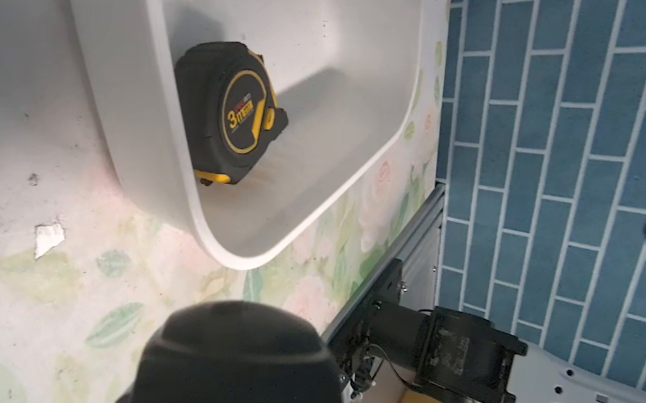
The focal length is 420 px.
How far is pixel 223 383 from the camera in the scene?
0.075 meters

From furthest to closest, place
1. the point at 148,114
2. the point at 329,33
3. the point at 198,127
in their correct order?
the point at 329,33 > the point at 198,127 > the point at 148,114

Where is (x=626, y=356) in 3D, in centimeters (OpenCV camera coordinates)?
(43.1, 21.6, 75.1)

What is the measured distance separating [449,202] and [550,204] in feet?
0.438

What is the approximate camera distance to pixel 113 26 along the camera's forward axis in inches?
5.10

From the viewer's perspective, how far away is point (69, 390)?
0.598 ft

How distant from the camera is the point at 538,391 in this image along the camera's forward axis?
0.447 m

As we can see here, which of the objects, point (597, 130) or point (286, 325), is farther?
point (597, 130)

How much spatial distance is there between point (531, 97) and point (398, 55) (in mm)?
401

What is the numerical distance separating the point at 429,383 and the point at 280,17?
1.235 feet

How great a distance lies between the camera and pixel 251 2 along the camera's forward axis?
24.5cm

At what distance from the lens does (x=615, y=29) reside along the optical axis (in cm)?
59.6

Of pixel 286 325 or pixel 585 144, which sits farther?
pixel 585 144

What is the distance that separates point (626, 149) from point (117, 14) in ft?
2.210

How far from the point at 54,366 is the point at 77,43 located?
13.6 centimetres

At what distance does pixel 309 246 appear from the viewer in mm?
378

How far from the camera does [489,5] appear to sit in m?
0.634

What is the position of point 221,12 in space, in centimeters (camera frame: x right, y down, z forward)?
(-5.6, -9.5, 22.4)

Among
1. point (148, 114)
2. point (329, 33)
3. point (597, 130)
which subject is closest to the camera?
point (148, 114)

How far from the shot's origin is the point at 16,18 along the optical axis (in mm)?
134

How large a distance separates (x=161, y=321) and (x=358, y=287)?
306 mm

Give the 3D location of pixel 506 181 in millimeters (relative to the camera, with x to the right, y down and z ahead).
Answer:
(260, -27, 718)
